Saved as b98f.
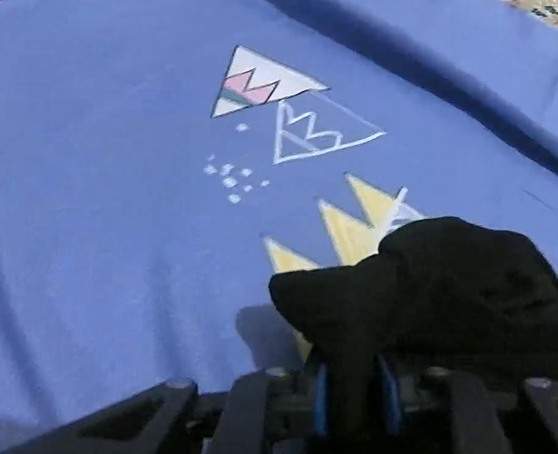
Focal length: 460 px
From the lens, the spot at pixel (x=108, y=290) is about 0.174 meters away.
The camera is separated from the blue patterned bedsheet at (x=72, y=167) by 0.211 meters.
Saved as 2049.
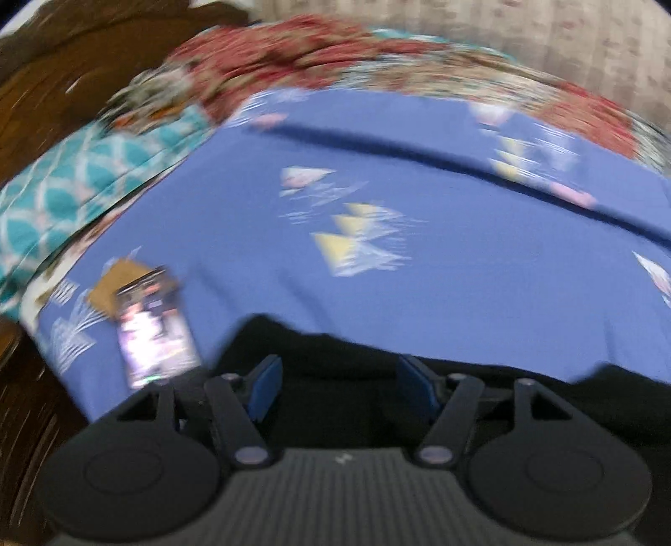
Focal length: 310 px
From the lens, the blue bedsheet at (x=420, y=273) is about 0.303 meters away.
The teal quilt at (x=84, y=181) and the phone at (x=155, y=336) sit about 0.424 meters from each other.
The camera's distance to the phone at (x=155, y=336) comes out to 0.245 meters.
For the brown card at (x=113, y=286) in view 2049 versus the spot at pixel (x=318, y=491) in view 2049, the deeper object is the brown card at (x=113, y=286) in view 2049.
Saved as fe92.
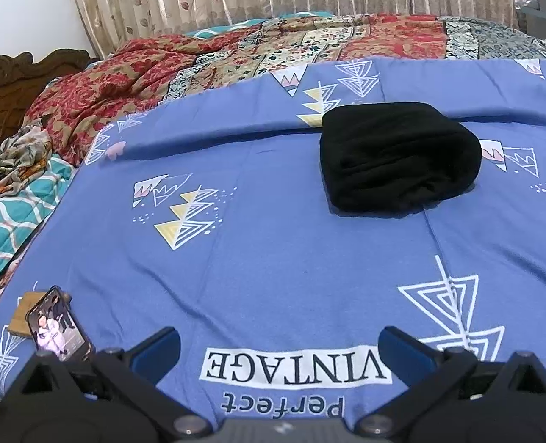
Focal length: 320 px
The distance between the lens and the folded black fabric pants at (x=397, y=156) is 0.358 meters.
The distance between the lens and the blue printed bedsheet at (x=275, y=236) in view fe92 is 0.376 meters.
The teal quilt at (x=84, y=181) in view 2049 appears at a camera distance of 0.404 meters.
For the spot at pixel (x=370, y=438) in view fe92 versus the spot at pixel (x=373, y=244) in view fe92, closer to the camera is the spot at pixel (x=370, y=438) in view fe92.
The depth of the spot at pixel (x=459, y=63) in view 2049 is 0.707 meters.
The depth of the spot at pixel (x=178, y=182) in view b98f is 0.223 meters.
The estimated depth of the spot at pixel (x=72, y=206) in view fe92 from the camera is 0.593 meters.
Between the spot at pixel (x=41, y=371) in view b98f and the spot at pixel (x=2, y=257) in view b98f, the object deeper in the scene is the spot at pixel (x=2, y=257) in view b98f.
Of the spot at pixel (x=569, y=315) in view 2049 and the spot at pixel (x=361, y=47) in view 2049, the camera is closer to the spot at pixel (x=569, y=315) in view 2049.
